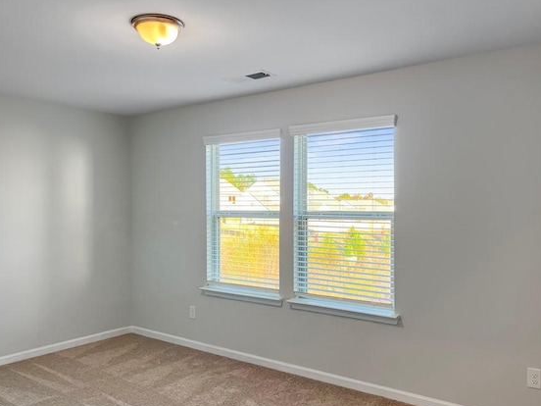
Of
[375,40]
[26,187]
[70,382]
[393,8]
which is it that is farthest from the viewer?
[26,187]

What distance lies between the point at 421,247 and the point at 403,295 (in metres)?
0.38

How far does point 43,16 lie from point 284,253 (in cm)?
250

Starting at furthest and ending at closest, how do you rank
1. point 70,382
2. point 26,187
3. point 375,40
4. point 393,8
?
point 26,187
point 70,382
point 375,40
point 393,8

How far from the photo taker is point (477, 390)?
3.12m

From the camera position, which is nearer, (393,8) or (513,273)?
(393,8)

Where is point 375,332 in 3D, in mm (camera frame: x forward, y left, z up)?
(3533, -796, -984)

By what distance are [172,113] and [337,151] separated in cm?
195

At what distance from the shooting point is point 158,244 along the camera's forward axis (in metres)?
4.98

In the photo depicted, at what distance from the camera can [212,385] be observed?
3645 millimetres

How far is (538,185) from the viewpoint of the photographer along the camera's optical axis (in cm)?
294

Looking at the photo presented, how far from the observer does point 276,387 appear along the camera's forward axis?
3618 millimetres

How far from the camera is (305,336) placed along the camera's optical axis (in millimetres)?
3880

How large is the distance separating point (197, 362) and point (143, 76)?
8.26 feet

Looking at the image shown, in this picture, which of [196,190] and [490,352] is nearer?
[490,352]

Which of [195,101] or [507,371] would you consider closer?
[507,371]

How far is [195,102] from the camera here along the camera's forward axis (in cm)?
454

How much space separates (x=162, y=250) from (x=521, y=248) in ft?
11.1

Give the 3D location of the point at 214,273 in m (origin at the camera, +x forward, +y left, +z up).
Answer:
(4.57, 0.56, -0.69)

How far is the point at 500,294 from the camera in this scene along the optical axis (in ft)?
10.0

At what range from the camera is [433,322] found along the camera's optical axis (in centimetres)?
330

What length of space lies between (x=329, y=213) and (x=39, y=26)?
2.40 m

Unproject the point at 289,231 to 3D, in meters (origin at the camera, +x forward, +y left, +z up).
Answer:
(4.01, -0.16, -0.25)
